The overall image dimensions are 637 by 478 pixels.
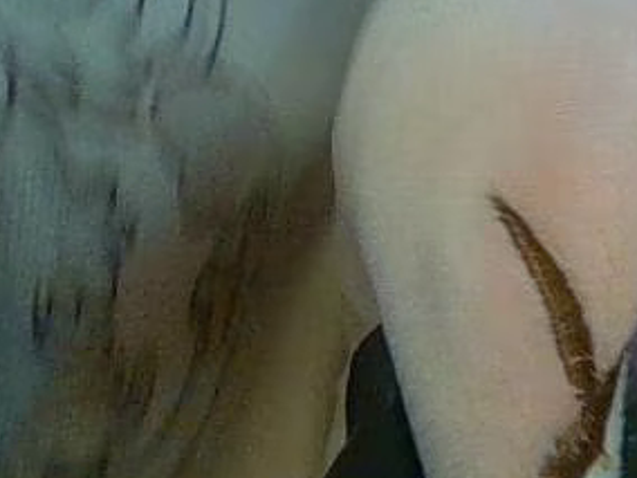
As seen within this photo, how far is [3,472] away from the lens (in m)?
0.105

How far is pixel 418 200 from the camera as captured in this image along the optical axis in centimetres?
7.0

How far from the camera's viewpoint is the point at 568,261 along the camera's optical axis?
0.066m

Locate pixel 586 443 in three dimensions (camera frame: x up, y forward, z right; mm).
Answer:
(-14, 60, 18)

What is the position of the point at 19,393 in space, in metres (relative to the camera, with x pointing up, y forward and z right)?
(-0.017, 0.106, -0.033)

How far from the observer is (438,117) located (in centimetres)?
7.7

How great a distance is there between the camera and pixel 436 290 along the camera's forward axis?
0.213 ft

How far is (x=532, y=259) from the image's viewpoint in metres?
0.065

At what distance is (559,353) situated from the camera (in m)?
0.062

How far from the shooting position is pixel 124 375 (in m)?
0.121

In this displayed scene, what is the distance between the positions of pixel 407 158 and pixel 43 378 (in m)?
0.057

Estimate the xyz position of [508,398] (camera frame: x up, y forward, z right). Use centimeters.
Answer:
(-1.1, 6.2, 1.3)

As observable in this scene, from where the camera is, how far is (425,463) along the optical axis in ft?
0.205

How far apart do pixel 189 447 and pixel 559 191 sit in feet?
0.272
